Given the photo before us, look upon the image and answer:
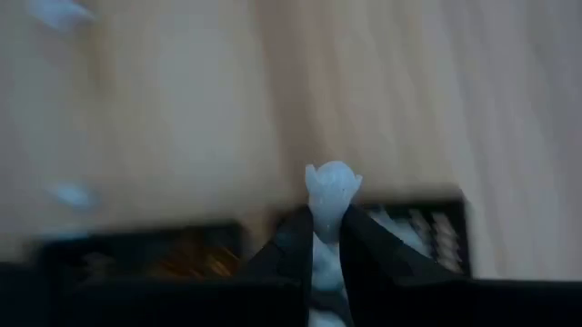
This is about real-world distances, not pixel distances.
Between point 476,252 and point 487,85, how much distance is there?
12.7 centimetres

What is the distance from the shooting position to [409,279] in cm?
5.6

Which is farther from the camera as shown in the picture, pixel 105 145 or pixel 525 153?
pixel 525 153

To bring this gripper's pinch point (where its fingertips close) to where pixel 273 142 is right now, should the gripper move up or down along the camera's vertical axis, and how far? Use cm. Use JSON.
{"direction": "up", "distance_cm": 3.4}

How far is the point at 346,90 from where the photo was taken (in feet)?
0.713

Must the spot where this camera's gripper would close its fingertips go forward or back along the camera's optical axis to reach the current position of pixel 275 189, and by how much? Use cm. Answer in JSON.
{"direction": "forward", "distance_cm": 10.3}

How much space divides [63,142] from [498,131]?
31.7cm

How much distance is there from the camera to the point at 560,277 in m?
0.224

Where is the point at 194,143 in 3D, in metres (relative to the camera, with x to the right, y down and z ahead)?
(-0.070, -0.014, 0.209)

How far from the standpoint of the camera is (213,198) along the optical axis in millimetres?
209

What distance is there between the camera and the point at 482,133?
0.223 metres

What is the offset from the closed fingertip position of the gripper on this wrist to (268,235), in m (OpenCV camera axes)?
(-0.028, 0.032, 0.102)

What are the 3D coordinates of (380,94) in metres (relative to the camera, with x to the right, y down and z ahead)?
(0.065, -0.051, 0.219)

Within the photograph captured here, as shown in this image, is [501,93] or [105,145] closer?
[105,145]

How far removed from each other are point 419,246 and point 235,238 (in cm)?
12.5

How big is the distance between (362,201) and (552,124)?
16.2 centimetres

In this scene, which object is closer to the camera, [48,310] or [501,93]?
[48,310]

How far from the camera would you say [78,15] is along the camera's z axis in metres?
0.206

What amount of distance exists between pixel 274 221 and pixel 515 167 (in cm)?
18.8

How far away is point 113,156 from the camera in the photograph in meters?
0.205

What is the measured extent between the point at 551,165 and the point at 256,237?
0.231m

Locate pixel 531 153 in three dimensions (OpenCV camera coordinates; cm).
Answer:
(18.3, -0.8, 22.6)

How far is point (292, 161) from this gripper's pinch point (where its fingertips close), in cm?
10.7

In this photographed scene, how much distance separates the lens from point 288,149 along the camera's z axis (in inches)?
8.40

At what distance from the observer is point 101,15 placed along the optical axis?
207 millimetres
